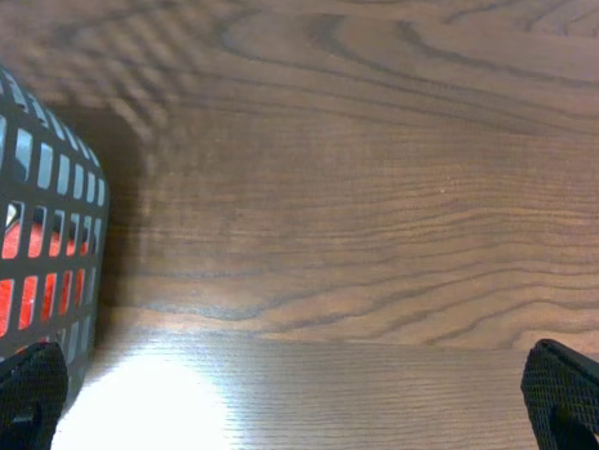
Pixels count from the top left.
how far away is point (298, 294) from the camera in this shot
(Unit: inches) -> 14.0 inches.
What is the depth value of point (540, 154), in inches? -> 14.7 inches.
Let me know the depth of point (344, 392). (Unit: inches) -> 13.9 inches.
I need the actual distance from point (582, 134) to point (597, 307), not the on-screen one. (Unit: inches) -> 6.1 inches.
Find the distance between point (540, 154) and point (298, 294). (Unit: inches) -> 9.9 inches.
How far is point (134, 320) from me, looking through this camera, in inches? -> 13.8 inches.
